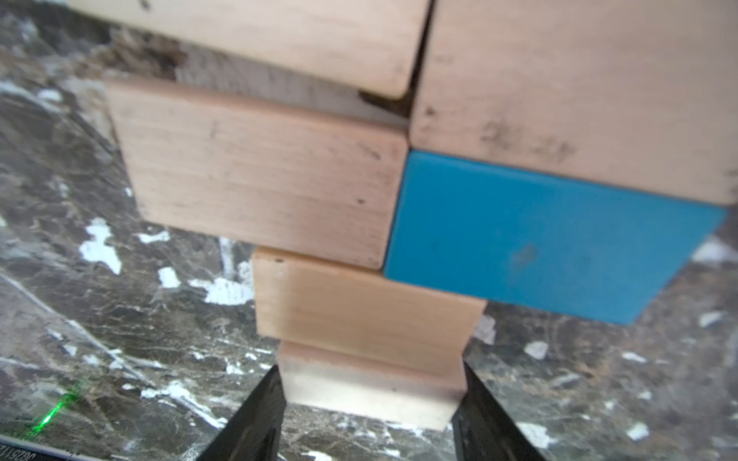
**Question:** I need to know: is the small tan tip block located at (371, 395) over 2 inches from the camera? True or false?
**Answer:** True

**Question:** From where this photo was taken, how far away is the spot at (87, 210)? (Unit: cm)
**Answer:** 8.4 centimeters

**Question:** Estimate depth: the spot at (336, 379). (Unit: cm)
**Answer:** 8.1 centimeters

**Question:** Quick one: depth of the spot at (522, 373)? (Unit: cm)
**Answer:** 9.7 centimeters

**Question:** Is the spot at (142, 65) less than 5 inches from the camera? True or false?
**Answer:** True

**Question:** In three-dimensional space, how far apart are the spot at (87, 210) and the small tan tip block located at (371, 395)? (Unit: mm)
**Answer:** 108 millimeters

